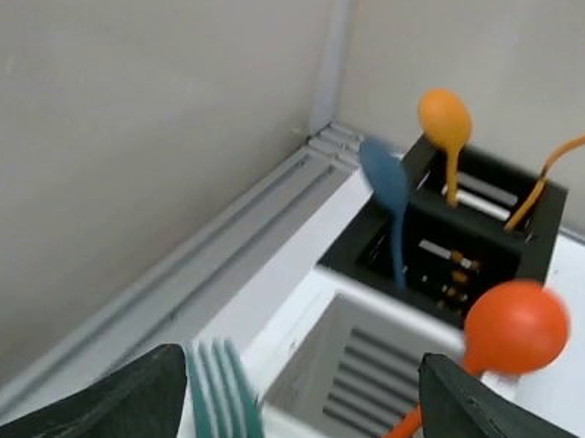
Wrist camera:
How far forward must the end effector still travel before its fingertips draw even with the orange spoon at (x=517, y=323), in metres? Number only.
0.063

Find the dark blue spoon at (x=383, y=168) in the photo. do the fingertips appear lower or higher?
lower

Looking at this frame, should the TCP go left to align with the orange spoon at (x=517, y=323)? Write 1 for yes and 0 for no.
0

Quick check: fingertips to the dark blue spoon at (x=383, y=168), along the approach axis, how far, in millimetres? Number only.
169

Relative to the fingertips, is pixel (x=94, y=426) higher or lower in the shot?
lower

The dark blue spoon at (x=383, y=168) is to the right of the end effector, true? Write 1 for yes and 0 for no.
1

